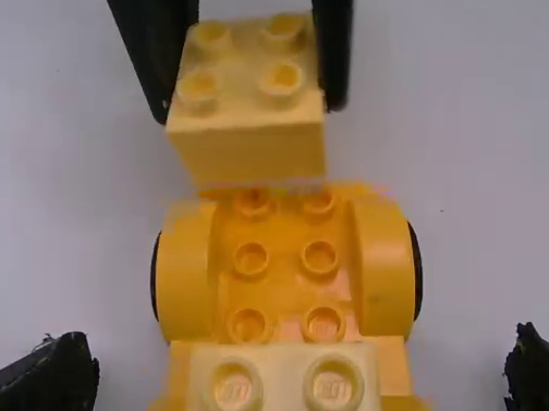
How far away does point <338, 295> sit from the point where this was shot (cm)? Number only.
9.7
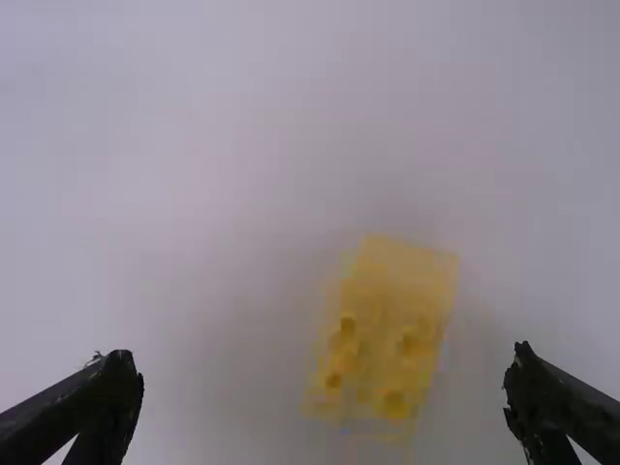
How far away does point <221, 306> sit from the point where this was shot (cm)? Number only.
14.1
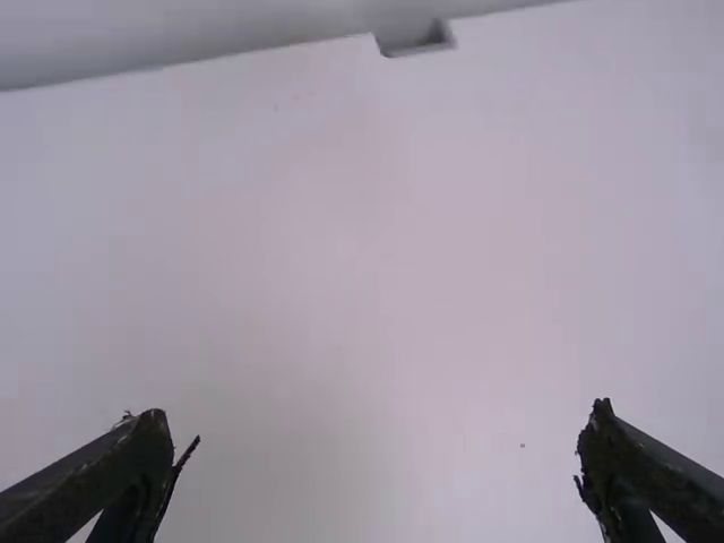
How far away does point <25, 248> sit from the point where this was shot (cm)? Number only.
28.6
